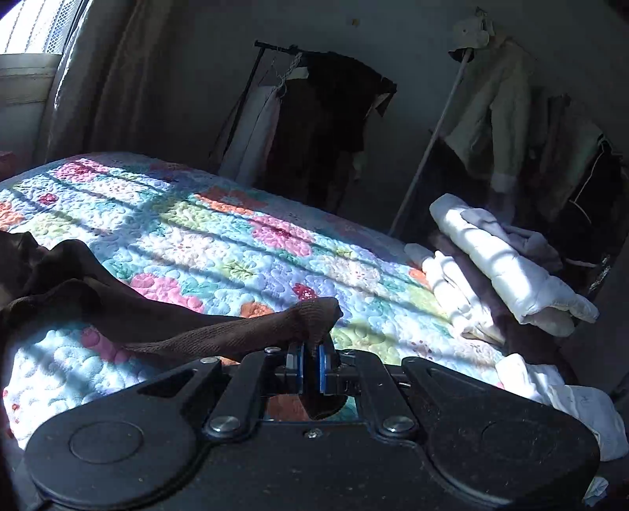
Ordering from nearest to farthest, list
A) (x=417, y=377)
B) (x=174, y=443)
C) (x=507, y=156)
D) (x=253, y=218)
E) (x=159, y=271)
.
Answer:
1. (x=174, y=443)
2. (x=417, y=377)
3. (x=159, y=271)
4. (x=253, y=218)
5. (x=507, y=156)

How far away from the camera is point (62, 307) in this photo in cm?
23.8

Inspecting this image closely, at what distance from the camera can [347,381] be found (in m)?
0.092

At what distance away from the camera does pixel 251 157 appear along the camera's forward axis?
3.325 feet

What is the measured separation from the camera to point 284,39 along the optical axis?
1075mm

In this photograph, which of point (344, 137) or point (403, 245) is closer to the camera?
point (403, 245)

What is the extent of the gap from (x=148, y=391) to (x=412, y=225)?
4.122ft

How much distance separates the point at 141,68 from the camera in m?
0.815

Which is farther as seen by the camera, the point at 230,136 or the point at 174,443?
the point at 230,136

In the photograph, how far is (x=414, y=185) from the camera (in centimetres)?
120.0

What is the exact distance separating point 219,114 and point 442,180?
1.017m

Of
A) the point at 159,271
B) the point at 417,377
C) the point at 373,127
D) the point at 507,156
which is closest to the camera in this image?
the point at 417,377

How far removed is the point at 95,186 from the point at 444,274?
33.45 inches

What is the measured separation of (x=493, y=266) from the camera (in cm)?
50.2

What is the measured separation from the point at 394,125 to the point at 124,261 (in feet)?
3.945

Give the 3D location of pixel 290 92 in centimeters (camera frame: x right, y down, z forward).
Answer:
(-7.6, -66.5, 93.5)

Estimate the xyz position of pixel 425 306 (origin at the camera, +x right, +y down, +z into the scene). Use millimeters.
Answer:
(242, 70, 591)

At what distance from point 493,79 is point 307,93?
739 mm

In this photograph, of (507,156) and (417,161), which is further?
(417,161)

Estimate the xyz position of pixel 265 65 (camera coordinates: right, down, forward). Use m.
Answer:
(-0.187, -0.856, 0.982)

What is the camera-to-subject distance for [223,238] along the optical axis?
527 mm

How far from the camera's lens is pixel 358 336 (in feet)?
1.389

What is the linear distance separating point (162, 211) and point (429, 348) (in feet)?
1.876
